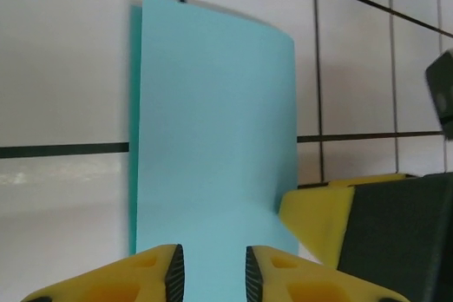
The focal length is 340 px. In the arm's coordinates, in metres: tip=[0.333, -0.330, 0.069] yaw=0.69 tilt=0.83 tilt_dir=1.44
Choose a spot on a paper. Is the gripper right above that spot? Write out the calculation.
Paper: pixel (212, 108)
Going straight down, the gripper lands at: (125, 227)
Gap right in the picture ≈ 0.043 m
Gap up in the picture ≈ 0.052 m
Picture right, in the arm's axes = (cos(yaw), sin(yaw)) = (cos(0.69), sin(0.69)) = (0.771, 0.637)
Picture up, in the arm's axes = (-sin(yaw), cos(yaw)) = (-0.637, 0.771)
Move = gap right · picture right + gap up · picture up = 0.043 · (0.771, 0.637) + 0.052 · (-0.637, 0.771) = (0.000, 0.067) m
Target = tip + move = (0.333, -0.330) + (0.000, 0.067) = (0.333, -0.263) m
Length of the move = √(0.000² + 0.067²) = 0.067 m
Lined up (within 0.02 m)? 0.067 ≥ 0.02, so no
